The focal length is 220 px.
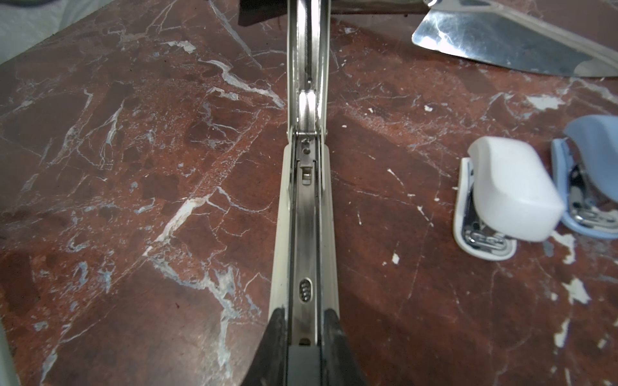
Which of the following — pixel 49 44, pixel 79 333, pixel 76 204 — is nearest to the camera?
pixel 79 333

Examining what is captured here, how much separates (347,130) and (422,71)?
8.8 centimetres

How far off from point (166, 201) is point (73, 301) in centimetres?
7.6

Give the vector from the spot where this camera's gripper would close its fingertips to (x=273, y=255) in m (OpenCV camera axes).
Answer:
(-0.016, -0.016, 0.037)

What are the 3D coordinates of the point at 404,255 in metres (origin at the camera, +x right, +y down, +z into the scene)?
(0.058, 0.032, 0.123)

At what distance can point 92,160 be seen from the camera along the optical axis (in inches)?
7.44

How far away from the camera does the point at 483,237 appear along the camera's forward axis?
0.115 m

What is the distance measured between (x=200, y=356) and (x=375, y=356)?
0.291ft

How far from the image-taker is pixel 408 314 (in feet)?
0.361

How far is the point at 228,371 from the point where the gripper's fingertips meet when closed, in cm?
4.9

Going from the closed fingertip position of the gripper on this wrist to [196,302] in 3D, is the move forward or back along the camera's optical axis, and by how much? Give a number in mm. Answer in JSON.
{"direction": "forward", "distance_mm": 31}

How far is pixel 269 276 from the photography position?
0.126 meters

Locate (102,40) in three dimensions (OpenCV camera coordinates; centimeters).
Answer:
(-26.3, -19.2, 28.7)

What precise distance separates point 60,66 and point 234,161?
0.296 m

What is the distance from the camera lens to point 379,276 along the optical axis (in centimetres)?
11.9

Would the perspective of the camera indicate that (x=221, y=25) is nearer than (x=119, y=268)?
No

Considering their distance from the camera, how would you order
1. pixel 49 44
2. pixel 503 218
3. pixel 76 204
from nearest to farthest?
1. pixel 503 218
2. pixel 76 204
3. pixel 49 44

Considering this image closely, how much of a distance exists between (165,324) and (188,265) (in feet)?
0.101

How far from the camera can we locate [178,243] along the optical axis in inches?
5.66

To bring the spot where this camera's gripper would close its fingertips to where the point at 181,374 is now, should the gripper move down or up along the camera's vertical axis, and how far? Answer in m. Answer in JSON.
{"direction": "down", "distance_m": 0.035}

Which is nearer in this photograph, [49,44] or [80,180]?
[80,180]

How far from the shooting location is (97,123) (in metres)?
0.211

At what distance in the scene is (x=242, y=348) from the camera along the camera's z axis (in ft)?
0.365

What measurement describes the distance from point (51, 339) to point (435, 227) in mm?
233

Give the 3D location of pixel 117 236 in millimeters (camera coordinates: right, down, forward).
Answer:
(-128, 28, 152)

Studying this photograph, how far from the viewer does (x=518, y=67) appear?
171mm
